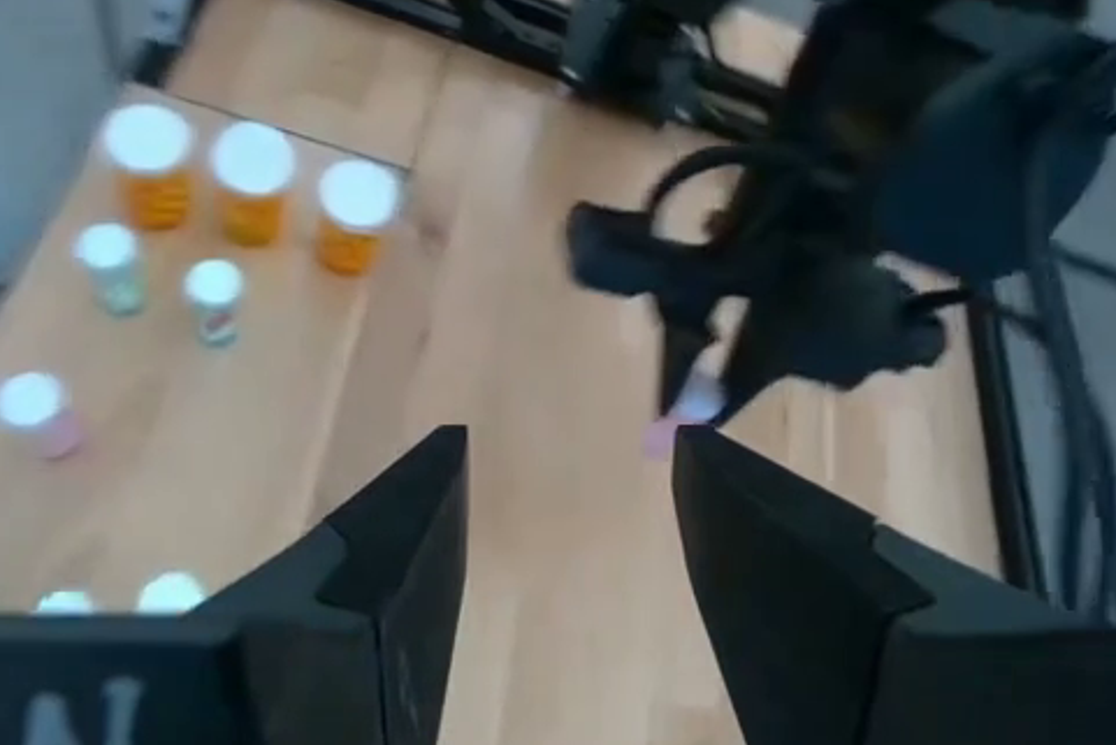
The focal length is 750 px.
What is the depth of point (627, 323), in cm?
58.7
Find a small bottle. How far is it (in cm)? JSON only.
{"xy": [107, 247], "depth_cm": 38.4}
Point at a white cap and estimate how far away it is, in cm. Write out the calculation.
Pixel: (149, 133)
Endpoints: (103, 139), (191, 139)
Apparent size = 191 - 103 = 88 px
Actual size ≈ 4.5 cm
Depth = focal length · actual size / apparent size = 750 · 4.5 / 88 = 38.4 cm
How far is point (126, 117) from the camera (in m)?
0.411
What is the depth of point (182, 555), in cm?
38.9
